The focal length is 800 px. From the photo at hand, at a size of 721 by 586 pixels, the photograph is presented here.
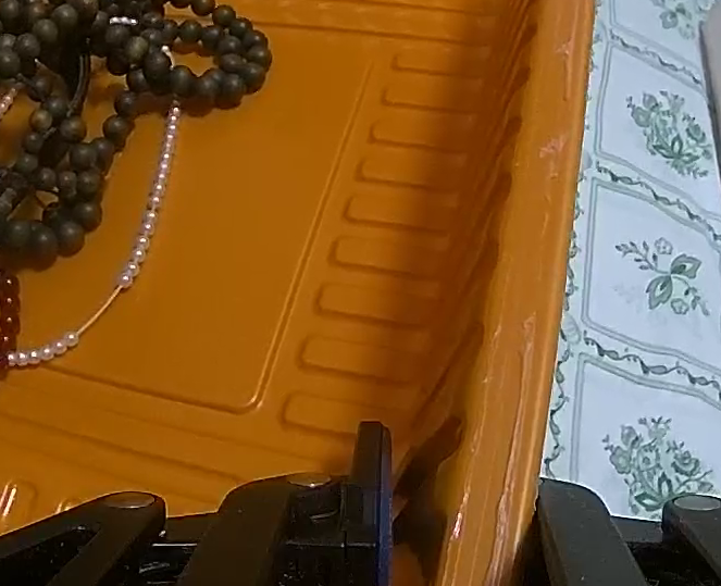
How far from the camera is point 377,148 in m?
0.224

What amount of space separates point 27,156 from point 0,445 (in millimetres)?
75

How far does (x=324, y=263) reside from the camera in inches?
8.09

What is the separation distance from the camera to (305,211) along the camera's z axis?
0.704ft

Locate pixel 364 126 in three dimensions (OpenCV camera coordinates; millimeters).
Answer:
(1, -47, 228)

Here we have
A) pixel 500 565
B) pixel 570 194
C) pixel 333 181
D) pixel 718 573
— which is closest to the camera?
pixel 718 573

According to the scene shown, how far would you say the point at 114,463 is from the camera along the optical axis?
0.182 metres

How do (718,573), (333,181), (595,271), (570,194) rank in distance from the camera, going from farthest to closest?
1. (595,271)
2. (333,181)
3. (570,194)
4. (718,573)

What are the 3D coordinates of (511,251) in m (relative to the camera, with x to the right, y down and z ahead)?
(0.024, -0.006, 0.127)

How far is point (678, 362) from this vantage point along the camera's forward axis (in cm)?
31.4

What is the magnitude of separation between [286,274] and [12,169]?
7.9 cm

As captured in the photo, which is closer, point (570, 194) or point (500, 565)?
point (500, 565)

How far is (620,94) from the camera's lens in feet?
1.186

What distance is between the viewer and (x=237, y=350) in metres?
0.195

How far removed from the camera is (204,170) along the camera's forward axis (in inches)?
8.78

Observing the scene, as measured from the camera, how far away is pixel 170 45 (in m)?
0.239

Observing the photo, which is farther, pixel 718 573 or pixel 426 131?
pixel 426 131

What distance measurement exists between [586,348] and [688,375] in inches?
2.06

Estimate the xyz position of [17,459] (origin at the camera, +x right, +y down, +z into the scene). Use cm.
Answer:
(-8.4, 4.1, 18.4)

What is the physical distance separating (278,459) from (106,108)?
118 mm

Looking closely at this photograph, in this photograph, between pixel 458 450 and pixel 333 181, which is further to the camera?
pixel 333 181

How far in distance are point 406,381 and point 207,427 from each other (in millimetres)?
48

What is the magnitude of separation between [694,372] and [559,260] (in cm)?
22.0
